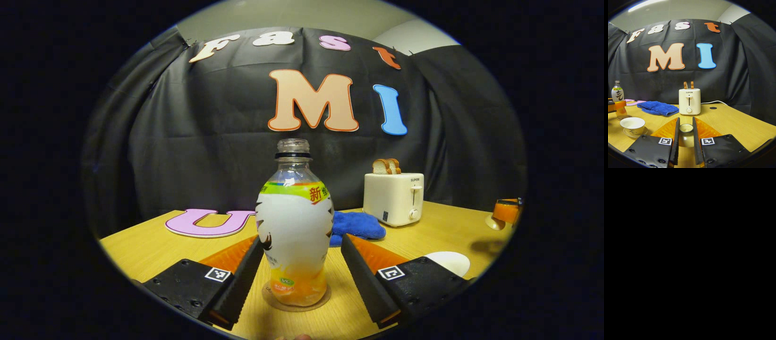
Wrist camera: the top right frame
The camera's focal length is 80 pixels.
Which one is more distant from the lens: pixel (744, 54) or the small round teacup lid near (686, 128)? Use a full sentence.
Between pixel (744, 54) and the small round teacup lid near (686, 128), the object deeper in the scene is pixel (744, 54).
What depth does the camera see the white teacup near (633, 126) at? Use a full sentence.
The camera depth at the white teacup near (633, 126) is 143 millimetres.
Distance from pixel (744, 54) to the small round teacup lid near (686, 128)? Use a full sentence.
The segment joining the small round teacup lid near (686, 128) and pixel (744, 54) has a length of 911 millimetres.
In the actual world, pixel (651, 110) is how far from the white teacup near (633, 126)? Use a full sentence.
Measured in 3D, the distance from pixel (651, 110) to the white teacup near (633, 126) is 295 millimetres.
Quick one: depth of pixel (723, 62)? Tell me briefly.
The distance from the camera to pixel (723, 62) is 644 millimetres.
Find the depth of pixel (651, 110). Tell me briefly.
In camera coordinates, pixel (651, 110) has a depth of 419 millimetres.
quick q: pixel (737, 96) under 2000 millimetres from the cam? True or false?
True
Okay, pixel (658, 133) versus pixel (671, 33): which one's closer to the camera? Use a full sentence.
In the depth comparison of pixel (658, 133) and pixel (671, 33), the closer one is pixel (658, 133).
